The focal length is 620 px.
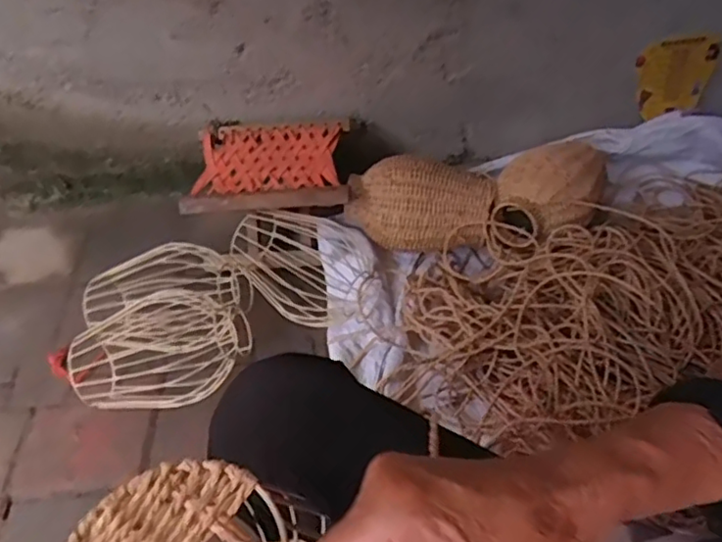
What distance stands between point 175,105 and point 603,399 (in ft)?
3.030

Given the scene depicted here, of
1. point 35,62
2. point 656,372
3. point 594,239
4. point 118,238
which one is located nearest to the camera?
point 656,372

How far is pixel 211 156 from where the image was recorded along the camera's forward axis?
1.159 metres

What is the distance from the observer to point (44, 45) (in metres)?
1.080

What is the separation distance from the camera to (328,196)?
42.73 inches

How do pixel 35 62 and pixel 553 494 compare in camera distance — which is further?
pixel 35 62

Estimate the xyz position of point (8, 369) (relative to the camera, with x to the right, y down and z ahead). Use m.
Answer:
(-0.625, 0.176, 1.138)

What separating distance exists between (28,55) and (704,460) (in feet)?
3.911

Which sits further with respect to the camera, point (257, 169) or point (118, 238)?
point (118, 238)

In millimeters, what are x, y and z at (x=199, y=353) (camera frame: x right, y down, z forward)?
(-274, 140, 1076)

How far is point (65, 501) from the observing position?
37.59 inches

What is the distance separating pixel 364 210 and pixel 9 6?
2.155 ft

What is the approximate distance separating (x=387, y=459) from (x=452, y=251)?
0.979m

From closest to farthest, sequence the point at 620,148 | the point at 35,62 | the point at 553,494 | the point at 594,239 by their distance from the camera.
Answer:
the point at 553,494 → the point at 594,239 → the point at 35,62 → the point at 620,148

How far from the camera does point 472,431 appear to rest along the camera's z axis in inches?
37.91

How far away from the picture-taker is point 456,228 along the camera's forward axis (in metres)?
1.112

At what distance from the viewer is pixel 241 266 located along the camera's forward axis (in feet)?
3.561

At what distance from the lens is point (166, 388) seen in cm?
105.6

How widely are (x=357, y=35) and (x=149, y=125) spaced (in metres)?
0.450

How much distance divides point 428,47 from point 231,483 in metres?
0.974

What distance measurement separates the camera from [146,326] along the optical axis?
1.051 metres

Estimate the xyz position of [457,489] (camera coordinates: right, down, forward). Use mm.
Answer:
(38, 86, 243)
